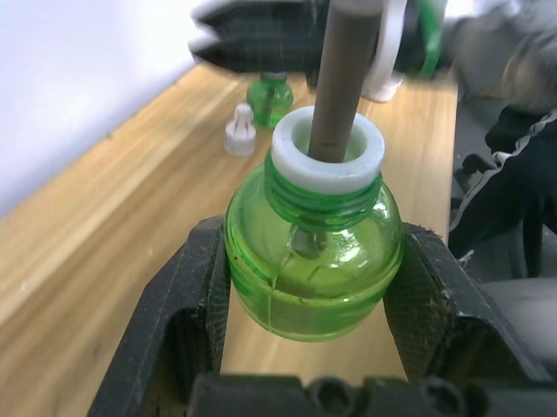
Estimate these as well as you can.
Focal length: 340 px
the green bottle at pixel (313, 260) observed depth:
68 mm
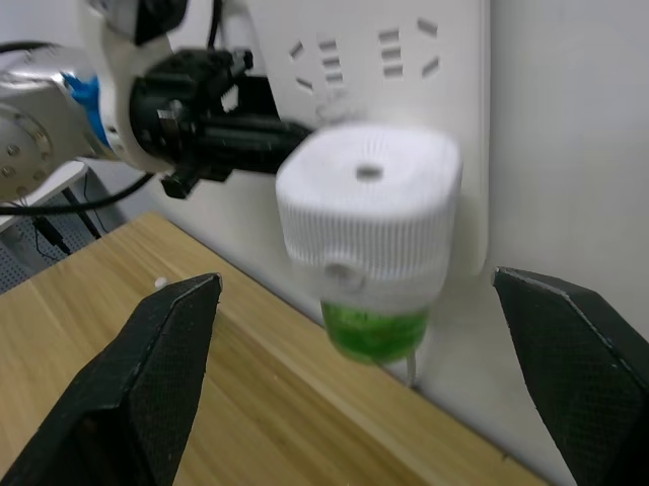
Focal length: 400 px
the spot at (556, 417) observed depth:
76 mm
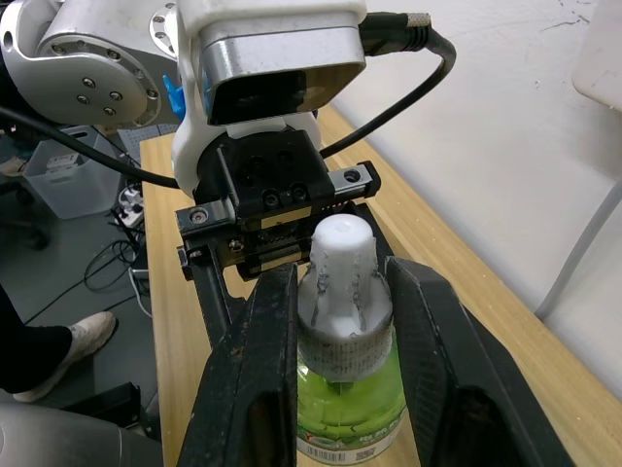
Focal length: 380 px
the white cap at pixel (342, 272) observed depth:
88 mm
